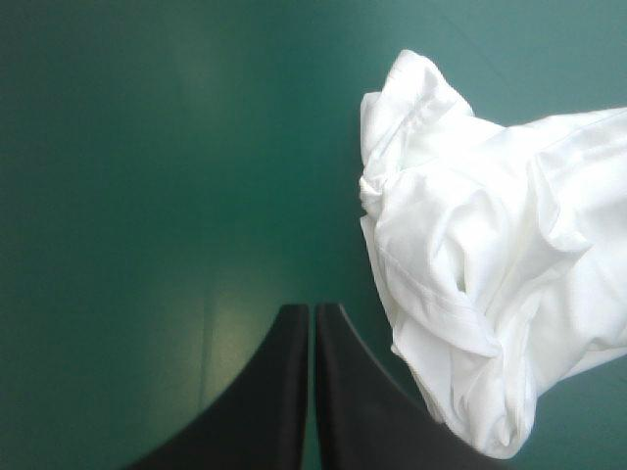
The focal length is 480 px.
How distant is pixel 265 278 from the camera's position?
1.173 ft

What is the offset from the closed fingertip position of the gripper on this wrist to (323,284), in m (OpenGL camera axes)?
(0.009, -0.021, -0.228)

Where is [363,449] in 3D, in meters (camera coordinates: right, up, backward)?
(0.007, -0.030, -0.062)

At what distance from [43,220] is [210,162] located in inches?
5.98

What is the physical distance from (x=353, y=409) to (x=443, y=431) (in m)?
0.013

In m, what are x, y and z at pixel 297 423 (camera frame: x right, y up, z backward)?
(-0.002, -0.034, -0.078)

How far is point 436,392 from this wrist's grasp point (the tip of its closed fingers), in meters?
0.195

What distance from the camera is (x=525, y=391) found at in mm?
283

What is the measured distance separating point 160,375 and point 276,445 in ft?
1.100

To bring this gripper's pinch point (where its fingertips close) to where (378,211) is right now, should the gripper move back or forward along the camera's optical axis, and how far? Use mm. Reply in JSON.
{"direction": "forward", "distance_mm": 185}

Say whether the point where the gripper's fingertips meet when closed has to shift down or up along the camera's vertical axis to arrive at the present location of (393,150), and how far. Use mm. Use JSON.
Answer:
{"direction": "up", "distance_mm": 71}

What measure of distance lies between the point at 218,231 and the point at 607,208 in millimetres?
263

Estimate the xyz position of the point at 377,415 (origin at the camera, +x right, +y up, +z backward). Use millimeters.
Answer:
(10, -30, -71)

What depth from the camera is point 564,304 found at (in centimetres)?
29.5

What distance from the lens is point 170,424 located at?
1.182 feet

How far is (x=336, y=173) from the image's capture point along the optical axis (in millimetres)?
355

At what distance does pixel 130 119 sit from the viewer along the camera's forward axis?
39.8 cm

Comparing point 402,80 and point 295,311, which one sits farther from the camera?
point 402,80

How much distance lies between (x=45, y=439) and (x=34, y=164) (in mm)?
222

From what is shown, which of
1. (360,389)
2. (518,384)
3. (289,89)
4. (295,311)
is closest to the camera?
(360,389)

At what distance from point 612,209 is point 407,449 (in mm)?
299

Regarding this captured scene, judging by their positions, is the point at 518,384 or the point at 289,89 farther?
the point at 289,89

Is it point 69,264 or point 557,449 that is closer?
point 557,449

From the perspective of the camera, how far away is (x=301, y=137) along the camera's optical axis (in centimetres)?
36.4

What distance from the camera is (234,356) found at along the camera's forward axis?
35.6 cm

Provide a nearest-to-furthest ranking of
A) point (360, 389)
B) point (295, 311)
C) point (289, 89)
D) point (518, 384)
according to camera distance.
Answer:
1. point (360, 389)
2. point (295, 311)
3. point (518, 384)
4. point (289, 89)

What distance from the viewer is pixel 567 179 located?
30.7 cm
